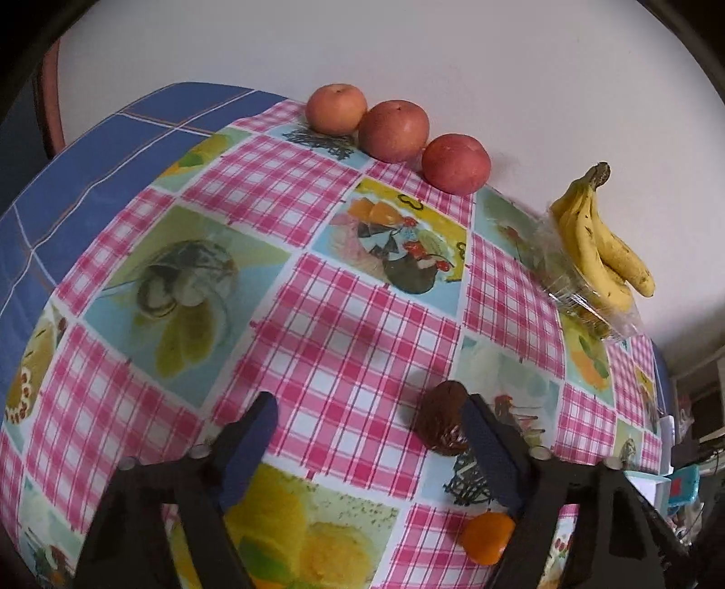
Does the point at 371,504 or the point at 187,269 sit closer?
the point at 371,504

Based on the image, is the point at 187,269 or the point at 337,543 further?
the point at 187,269

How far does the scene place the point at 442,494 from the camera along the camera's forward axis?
0.452 feet

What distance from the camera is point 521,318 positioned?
8.44 inches

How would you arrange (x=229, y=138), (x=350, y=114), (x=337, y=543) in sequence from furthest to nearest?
(x=350, y=114) → (x=229, y=138) → (x=337, y=543)

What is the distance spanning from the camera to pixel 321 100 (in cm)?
22.8

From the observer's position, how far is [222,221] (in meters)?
0.17

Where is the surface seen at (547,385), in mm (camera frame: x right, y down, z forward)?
(151, 56, 193)

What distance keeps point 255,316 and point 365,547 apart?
14.5 cm

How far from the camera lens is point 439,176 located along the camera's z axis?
25.5 centimetres

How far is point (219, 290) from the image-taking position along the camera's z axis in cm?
15.2

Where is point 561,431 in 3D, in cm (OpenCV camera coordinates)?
(16.6, 9.7, 18.0)

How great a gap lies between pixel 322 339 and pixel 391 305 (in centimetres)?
5.1

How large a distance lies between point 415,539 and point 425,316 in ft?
0.47

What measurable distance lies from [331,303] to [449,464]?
0.406 feet

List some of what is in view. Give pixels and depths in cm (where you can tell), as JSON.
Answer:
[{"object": "blue cloth", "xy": [91, 150]}, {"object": "dark avocado", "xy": [442, 424], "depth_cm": 13.1}, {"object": "small orange", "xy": [487, 537], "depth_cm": 10.5}]

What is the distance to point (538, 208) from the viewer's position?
0.33 m

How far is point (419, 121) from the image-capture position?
0.761 ft
